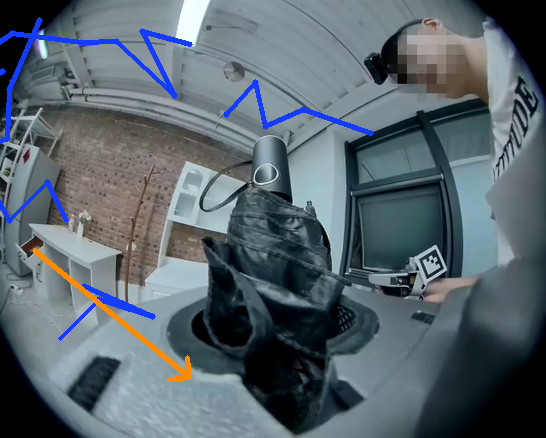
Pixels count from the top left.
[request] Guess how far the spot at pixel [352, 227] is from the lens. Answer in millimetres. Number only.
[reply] 1155
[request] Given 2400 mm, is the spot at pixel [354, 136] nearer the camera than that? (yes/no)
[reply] yes
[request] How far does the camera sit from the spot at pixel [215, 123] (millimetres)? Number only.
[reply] 1413
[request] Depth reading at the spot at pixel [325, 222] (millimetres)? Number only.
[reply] 1139
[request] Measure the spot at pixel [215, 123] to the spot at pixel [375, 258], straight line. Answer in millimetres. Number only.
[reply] 2502
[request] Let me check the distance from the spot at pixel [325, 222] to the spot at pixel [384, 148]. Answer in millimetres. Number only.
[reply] 1225
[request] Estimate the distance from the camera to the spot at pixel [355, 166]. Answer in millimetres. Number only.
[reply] 1429
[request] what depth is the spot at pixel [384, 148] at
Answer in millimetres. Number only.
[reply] 1143
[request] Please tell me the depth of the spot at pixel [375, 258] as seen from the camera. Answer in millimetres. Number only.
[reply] 1103
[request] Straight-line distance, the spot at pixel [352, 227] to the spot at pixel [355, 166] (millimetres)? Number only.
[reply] 860
